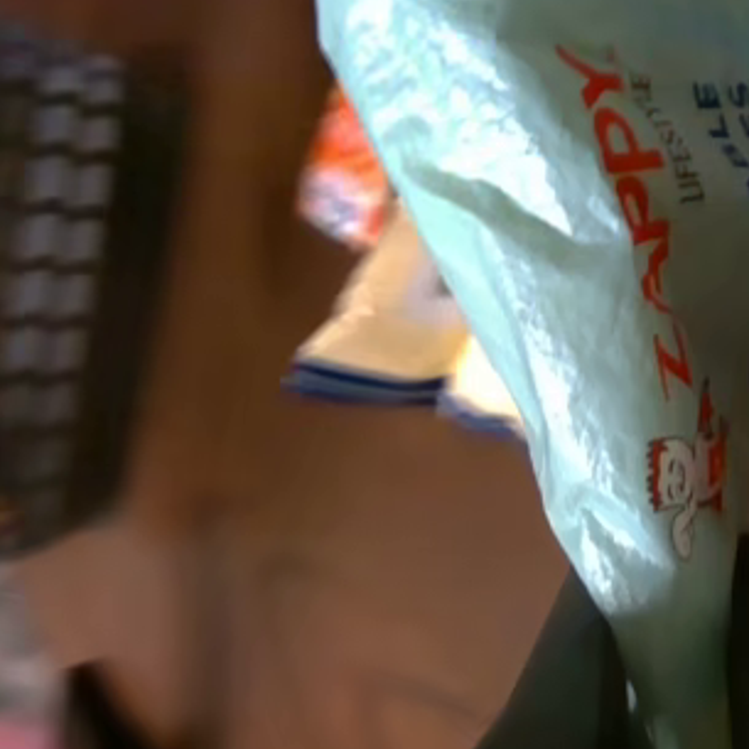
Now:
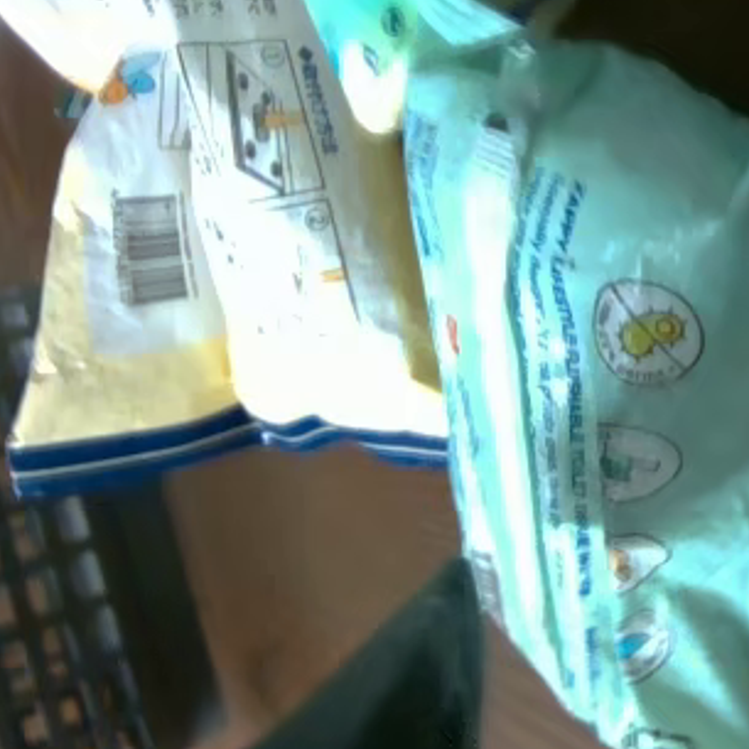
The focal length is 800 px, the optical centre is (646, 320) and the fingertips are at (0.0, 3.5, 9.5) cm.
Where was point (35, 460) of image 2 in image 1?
[316, 366]
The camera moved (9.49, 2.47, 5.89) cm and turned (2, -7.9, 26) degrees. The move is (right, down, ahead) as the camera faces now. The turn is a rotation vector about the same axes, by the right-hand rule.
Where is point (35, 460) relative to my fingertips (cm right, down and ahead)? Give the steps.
In image 1: (316, 366)
Lens distortion: small
Corrected for the turn = (316, 366) rotated by (-2, 7.9, -26) degrees = (491, 502)
Disparity in x = 491 - 35 = 456 px
Pixels from centre = 491 - 646 = -155 px
Depth = (focal length * move right - pixels from centre * move ahead) / disparity = (800 * 9.49 - (-155) * 5.89) / 456 = (7592 - (-912.95)) / 456 = 8504.95 / 456 = 18.7 cm
Right of the camera: about -14.5 cm
Down from the camera: about 3.3 cm
Offset = (right, down, depth) - fingertips = (-14.5, 3.3, 18.7) - (0.0, 3.5, 9.5) = (-14.5, -0.2, 9.2) cm
Is that point where the fingertips would close? no
